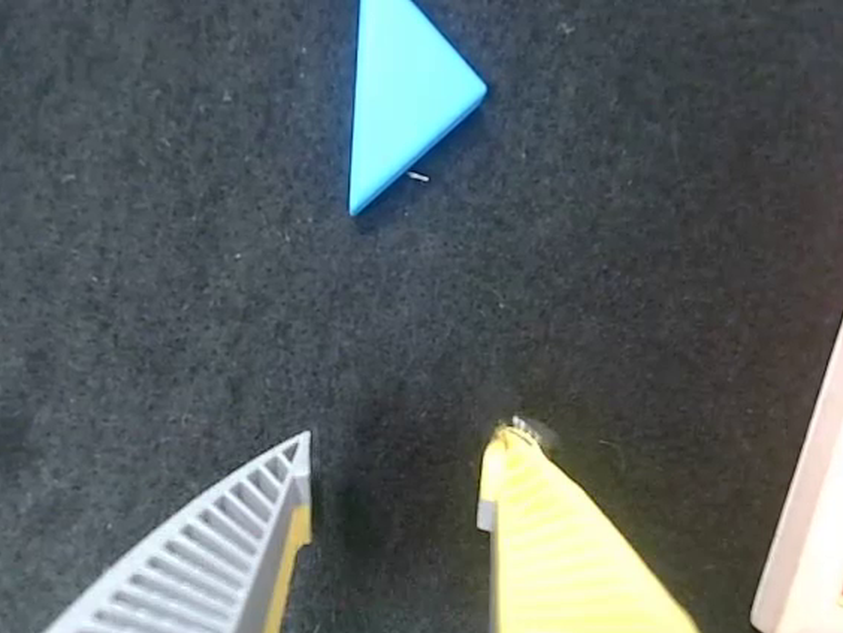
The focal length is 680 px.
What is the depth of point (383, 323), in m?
0.138
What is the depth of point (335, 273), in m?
0.139
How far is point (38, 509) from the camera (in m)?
0.141
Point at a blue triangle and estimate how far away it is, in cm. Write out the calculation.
Position in the image: (404, 98)
Opposite edges: (354, 106), (471, 112)
Span in pixels = √((471 − 354)² + (112 − 106)²) = 117 px
Physical span ≈ 2.3 cm
Depth = focal length × physical span / span in pixels = 680 × 2.3 / 117 = 13.4 cm
